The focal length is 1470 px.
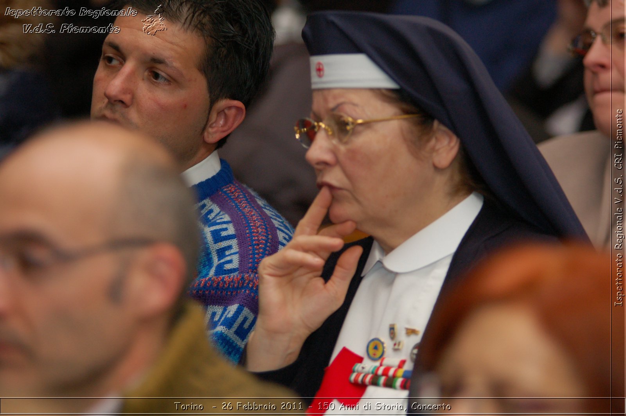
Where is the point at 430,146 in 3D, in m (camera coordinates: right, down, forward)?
(0.39, -0.20, 4.85)

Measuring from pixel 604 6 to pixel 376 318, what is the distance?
1.77 m

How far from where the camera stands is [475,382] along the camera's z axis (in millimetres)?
2580

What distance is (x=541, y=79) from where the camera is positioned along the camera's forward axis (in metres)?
10.1

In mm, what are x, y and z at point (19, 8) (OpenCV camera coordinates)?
(-1421, -970, 7102)

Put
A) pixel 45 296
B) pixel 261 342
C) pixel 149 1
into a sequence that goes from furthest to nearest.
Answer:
1. pixel 149 1
2. pixel 261 342
3. pixel 45 296

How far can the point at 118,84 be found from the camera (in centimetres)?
560

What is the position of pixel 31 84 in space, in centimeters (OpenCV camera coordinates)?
(-139, -61, 723)

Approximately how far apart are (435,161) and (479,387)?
2320 mm

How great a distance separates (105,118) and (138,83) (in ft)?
0.66

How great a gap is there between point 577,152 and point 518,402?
4145mm

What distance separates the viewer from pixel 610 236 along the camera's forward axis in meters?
5.71

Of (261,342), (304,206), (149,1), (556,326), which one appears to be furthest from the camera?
(304,206)

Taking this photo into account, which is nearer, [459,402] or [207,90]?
[459,402]

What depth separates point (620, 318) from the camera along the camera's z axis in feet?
8.21

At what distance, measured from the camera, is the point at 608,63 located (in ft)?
18.9

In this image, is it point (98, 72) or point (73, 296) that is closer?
point (73, 296)

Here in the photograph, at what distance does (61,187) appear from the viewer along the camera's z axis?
2.95 meters

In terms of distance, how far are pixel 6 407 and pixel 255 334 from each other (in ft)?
6.31

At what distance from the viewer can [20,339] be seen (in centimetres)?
295

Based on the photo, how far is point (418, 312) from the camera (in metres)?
4.53

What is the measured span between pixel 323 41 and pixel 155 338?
6.97 ft

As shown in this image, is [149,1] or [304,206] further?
[304,206]
